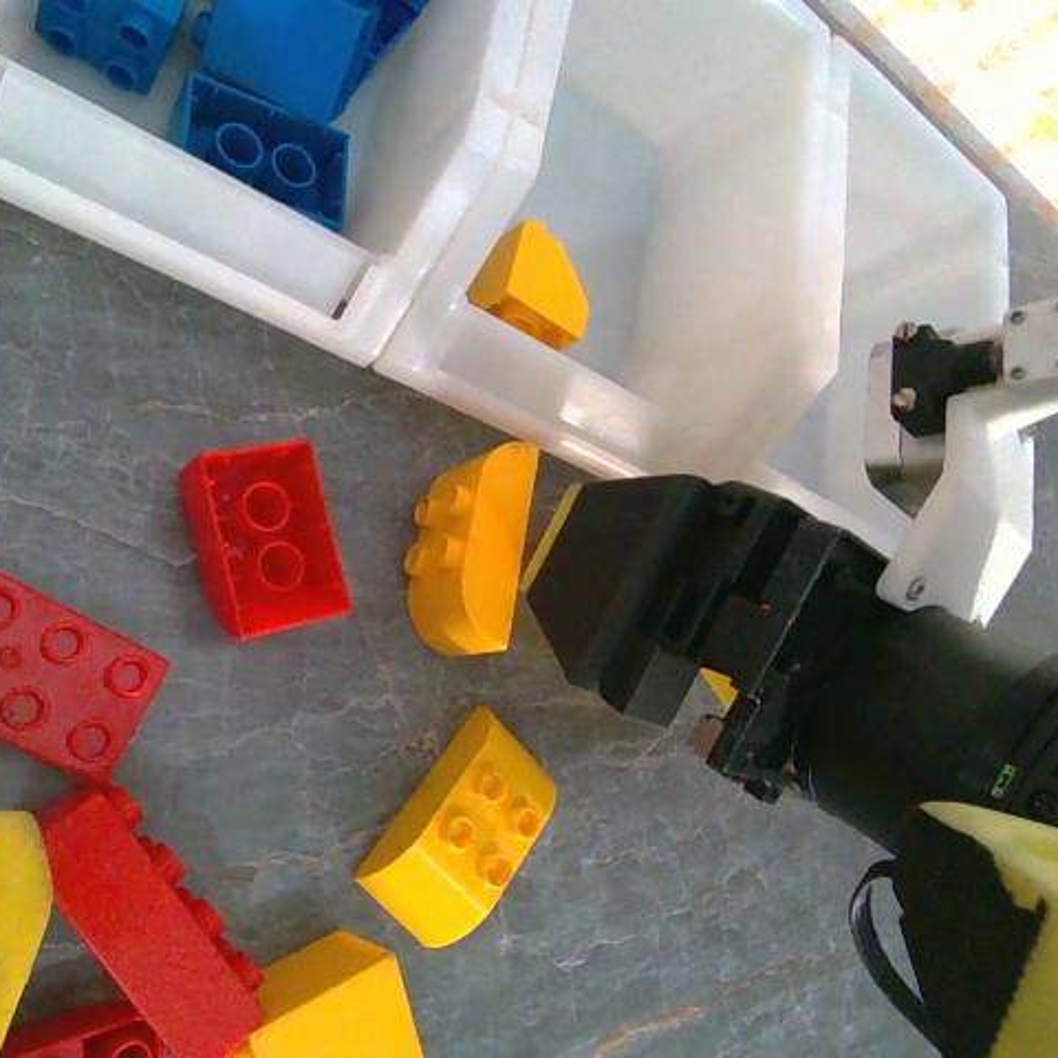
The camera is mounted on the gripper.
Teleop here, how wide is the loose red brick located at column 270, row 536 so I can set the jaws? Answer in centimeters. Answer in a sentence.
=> The physical width of the loose red brick located at column 270, row 536 comes out to 3.5 cm.
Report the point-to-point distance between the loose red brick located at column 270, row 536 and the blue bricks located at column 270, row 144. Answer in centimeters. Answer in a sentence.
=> The blue bricks located at column 270, row 144 lie at a distance from the loose red brick located at column 270, row 536 of about 11.5 cm.
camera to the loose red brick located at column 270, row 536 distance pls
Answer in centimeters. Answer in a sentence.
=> By my estimate, the loose red brick located at column 270, row 536 is 22.5 cm from the camera.
